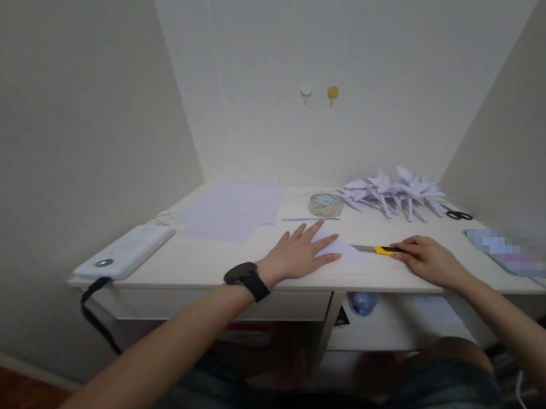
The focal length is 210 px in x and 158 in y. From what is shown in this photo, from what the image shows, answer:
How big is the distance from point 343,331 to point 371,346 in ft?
0.253

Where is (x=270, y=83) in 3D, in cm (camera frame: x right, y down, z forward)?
(-0.2, -41.9, 57.1)

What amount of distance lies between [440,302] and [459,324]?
74 millimetres

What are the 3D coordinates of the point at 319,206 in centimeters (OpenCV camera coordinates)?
(11.9, 0.8, 52.1)

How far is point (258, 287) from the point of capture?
0.943 ft

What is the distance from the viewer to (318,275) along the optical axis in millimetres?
347

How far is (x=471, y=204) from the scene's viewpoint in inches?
20.88

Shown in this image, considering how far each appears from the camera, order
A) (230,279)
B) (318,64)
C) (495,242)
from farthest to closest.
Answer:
(318,64), (495,242), (230,279)

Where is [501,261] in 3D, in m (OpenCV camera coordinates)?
(0.417, 0.142, 0.321)

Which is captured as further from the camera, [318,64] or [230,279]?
[318,64]

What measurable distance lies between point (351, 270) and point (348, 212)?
0.233m

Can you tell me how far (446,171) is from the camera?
601 millimetres

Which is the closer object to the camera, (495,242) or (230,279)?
(230,279)

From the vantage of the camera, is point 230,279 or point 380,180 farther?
point 380,180

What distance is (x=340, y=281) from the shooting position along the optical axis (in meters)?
0.335

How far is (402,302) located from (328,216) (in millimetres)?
415

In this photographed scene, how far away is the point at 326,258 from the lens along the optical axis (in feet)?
1.194

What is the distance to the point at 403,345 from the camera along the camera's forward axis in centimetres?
46.6

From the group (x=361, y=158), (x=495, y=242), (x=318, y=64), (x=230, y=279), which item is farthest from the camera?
(x=361, y=158)

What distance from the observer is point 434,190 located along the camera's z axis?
56.4 centimetres

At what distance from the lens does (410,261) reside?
334 mm

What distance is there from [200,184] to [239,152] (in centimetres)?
19.0

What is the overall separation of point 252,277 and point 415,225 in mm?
419
